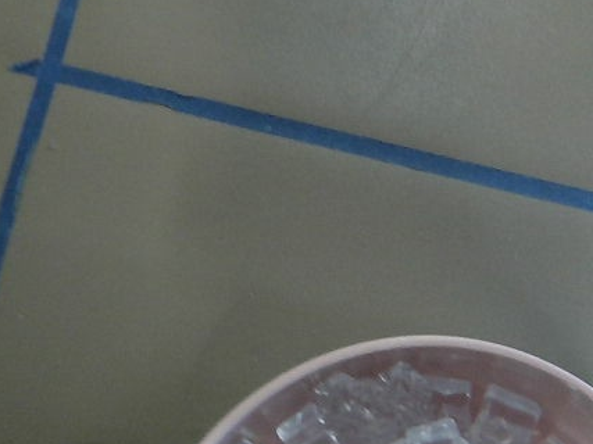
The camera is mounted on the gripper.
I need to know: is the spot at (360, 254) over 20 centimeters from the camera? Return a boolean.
true

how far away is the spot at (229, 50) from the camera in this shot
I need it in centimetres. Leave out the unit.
33.3

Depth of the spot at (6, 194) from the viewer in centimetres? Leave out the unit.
32.7

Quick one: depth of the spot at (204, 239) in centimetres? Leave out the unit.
32.3

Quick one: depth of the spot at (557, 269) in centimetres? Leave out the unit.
31.8

